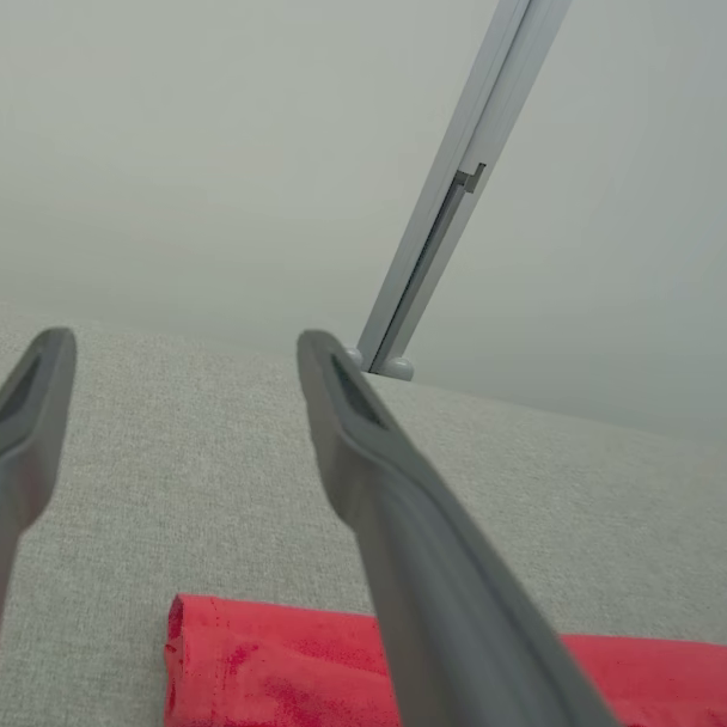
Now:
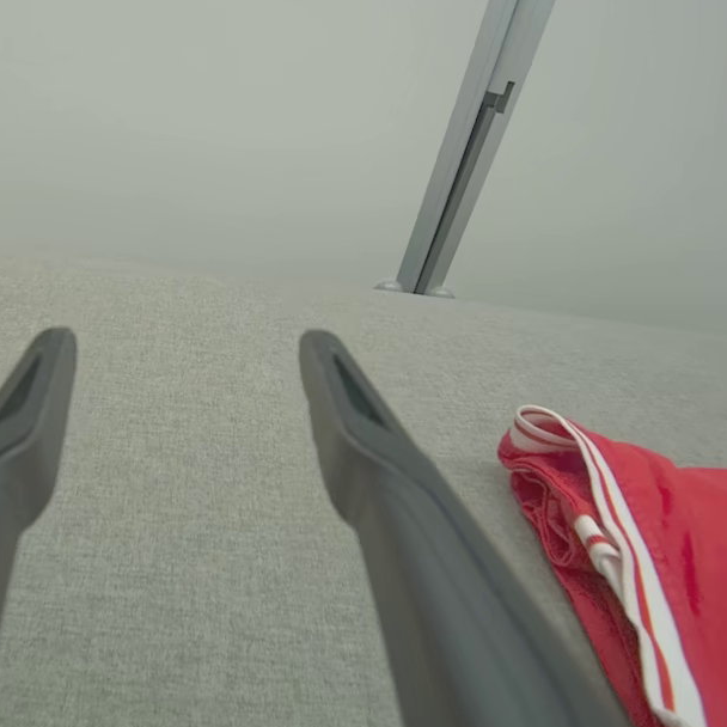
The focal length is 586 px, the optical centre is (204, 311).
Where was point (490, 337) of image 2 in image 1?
[444, 434]
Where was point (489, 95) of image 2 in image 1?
[460, 173]
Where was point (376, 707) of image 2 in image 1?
out of view
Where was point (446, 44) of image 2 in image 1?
[421, 122]
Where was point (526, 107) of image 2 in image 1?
[496, 189]
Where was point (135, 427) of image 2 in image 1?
[51, 527]
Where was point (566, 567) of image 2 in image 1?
hidden
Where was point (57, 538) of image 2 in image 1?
out of view
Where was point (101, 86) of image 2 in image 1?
[71, 127]
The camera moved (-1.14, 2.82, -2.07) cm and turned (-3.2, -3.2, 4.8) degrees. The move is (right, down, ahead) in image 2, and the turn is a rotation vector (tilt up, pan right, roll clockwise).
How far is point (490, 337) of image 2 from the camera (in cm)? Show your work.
Match in image 1: (444, 434)
Lens distortion: small
Corrected for the turn = (444, 434) rotated by (3.2, 3.2, -4.8) degrees = (489, 381)
Shift in y = 381 - 337 = 44 px
Pixels from centre = 381 - 311 = 70 px
Depth = (focal length · move down - pixels from centre · move ahead) / shift = (586 · 2.82 - 70 · (-2.07)) / 44 = (1652.52 - (-144.9)) / 44 = 1797.42 / 44 = 40.9 cm
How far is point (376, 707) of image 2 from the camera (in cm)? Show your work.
Match in image 1: out of view, so can't triangulate
Depth by eye ≈ 18.7 cm
